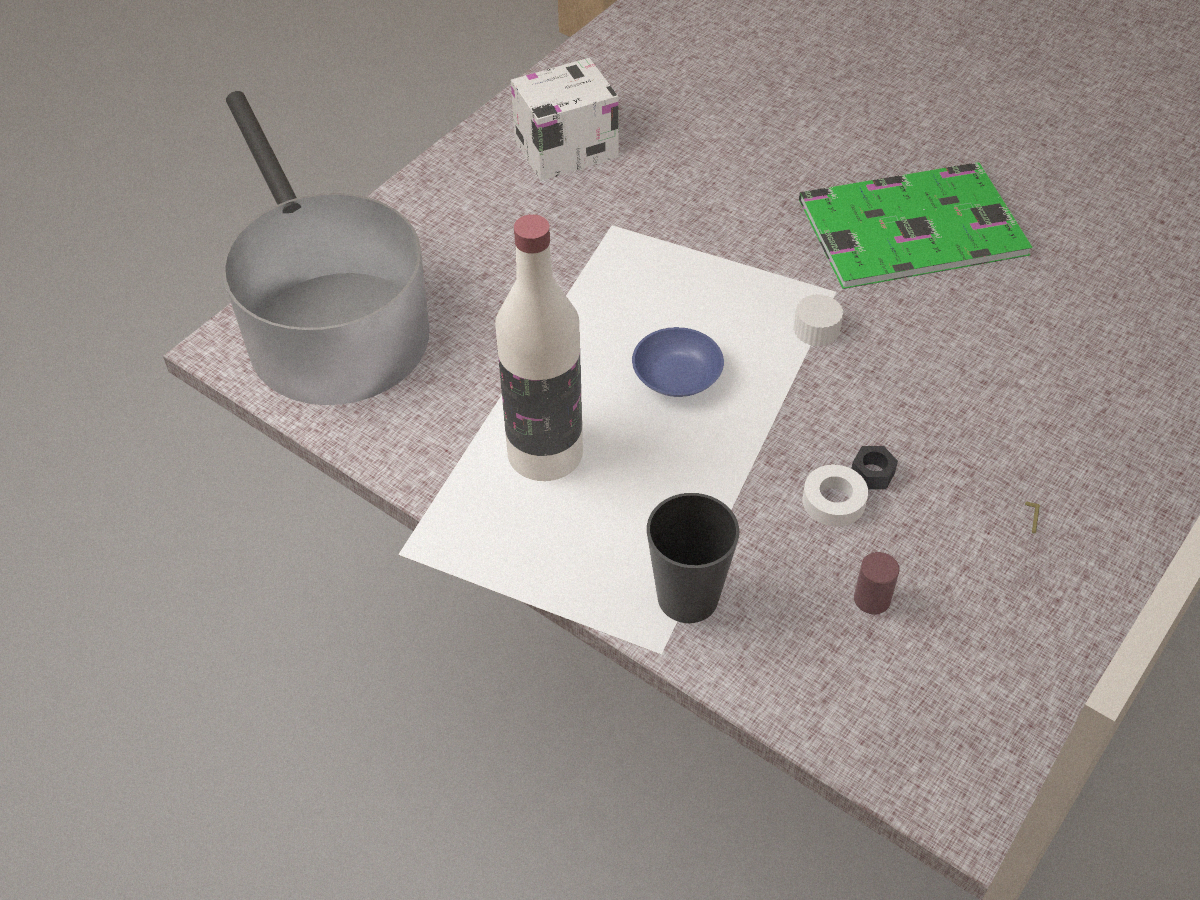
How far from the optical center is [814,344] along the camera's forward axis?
1.52 meters

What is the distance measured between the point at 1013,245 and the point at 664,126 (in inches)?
17.62

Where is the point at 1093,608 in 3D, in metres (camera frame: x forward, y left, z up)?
(1.310, -0.454, -0.146)

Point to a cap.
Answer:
[818, 320]

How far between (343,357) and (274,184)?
0.752 feet

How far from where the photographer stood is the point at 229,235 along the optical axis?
279.8 centimetres

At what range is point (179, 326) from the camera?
2.64 m

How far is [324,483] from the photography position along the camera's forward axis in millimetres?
2409

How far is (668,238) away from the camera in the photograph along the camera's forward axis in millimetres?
1627

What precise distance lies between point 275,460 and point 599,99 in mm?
1062

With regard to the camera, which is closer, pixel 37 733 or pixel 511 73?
pixel 37 733

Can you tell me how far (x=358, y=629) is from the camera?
87.71 inches

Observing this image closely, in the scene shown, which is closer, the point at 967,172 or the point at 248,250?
the point at 248,250

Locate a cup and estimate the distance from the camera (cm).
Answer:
(691, 542), 130.4 cm

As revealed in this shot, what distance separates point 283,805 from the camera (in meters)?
2.04

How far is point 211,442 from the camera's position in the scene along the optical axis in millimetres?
2468

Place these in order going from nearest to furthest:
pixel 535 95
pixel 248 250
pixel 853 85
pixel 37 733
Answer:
pixel 248 250, pixel 535 95, pixel 853 85, pixel 37 733

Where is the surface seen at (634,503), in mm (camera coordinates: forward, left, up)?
(1389, -34, -52)

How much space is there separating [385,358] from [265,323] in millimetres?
127
